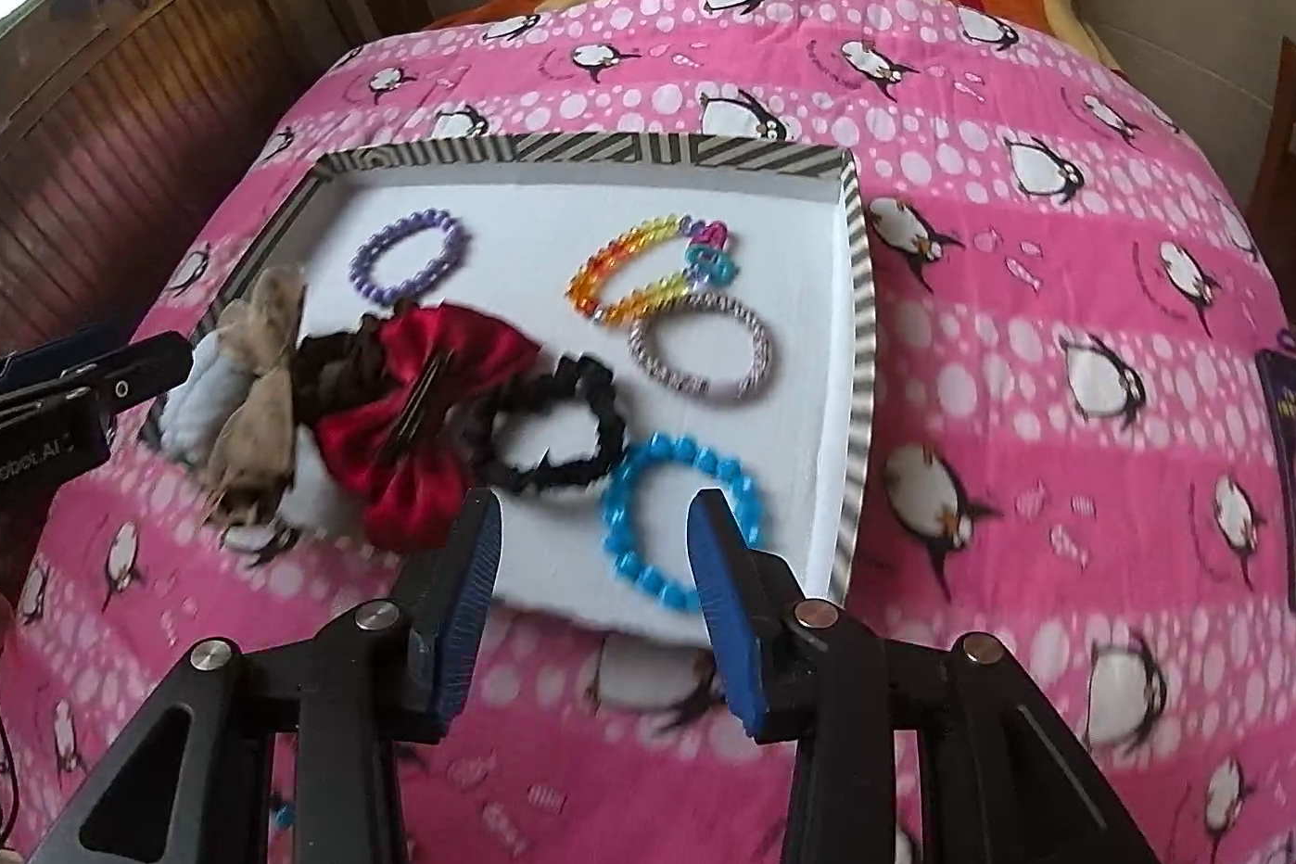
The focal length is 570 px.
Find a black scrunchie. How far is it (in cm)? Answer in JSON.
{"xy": [587, 378], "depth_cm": 22.3}
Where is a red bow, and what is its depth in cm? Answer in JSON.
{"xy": [448, 353], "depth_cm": 23.0}
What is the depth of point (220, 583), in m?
0.216
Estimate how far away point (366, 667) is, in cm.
6.5
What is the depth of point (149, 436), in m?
0.236
